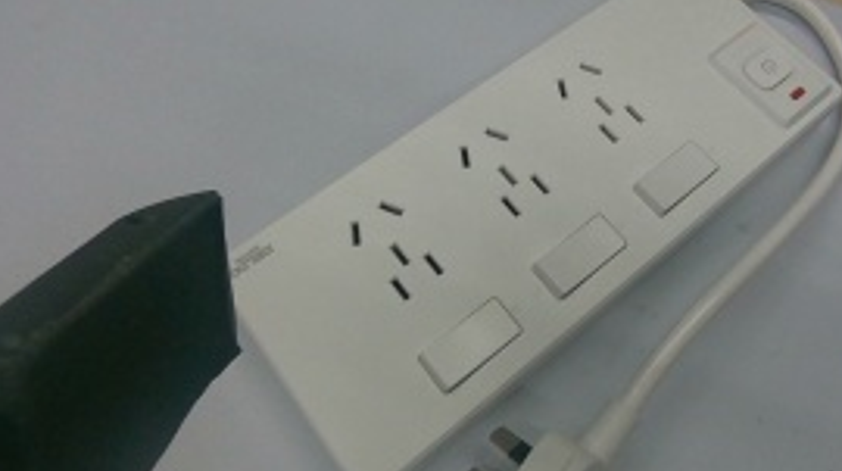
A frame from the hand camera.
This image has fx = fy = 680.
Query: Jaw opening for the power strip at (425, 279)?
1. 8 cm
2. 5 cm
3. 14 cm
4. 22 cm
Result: 1
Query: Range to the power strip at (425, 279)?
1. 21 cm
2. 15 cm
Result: 1
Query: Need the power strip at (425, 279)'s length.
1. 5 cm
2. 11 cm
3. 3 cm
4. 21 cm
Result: 4
